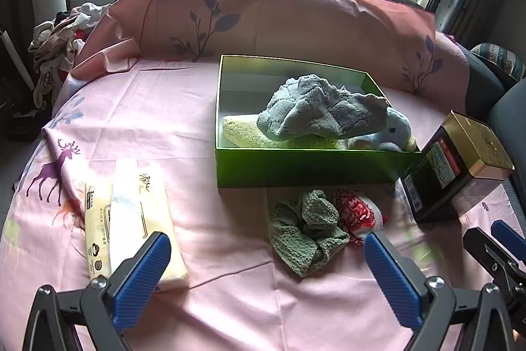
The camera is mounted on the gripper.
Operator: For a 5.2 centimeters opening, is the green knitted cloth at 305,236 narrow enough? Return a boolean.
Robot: False
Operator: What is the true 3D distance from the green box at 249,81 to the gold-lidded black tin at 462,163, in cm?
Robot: ~34.7 centimeters.
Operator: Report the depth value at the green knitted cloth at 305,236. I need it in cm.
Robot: ~23.2 centimeters.
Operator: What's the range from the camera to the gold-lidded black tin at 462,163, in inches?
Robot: ~8.1 inches.
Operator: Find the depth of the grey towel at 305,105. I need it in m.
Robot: ~0.230 meters.
